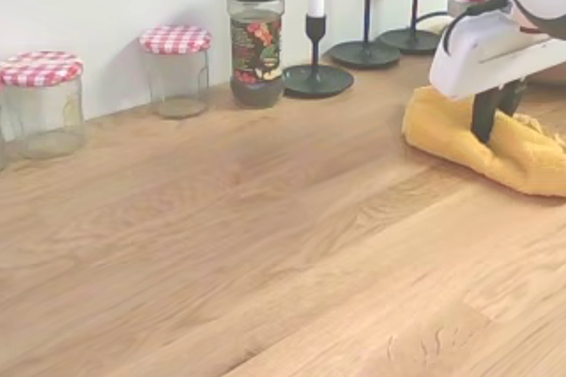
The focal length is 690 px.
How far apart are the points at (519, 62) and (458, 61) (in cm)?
9.2
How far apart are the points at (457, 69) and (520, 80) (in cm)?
12.2
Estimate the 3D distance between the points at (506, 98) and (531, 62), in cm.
4.8
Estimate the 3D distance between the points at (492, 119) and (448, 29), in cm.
15.9
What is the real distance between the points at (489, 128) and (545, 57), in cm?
9.5
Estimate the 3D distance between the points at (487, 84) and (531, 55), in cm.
5.9
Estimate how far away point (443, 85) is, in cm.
64.5
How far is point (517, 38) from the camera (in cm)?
65.9
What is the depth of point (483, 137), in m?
0.75
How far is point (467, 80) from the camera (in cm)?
65.0
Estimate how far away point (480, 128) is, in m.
0.75
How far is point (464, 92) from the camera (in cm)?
65.9
